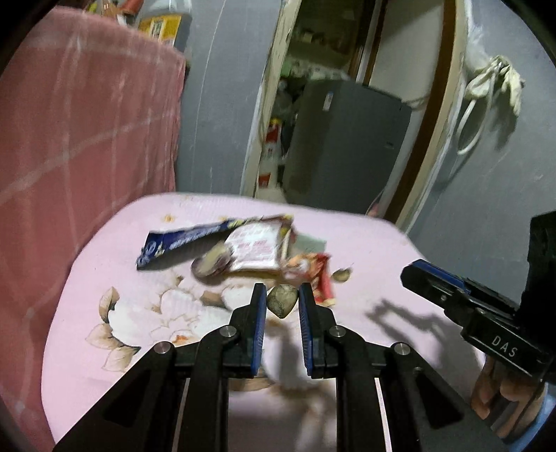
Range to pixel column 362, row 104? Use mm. In this image, the depth of pixel column 362, row 104 is roughly 879 millimetres.
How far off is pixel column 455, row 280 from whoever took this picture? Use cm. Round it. The distance between the lens and pixel column 455, row 280 is 12 centimetres.
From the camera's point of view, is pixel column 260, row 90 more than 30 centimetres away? yep
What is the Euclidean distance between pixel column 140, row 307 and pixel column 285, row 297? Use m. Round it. The direct distance between pixel column 140, row 307 and pixel column 285, row 297 works out to 0.11 metres.
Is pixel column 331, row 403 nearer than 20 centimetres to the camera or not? yep
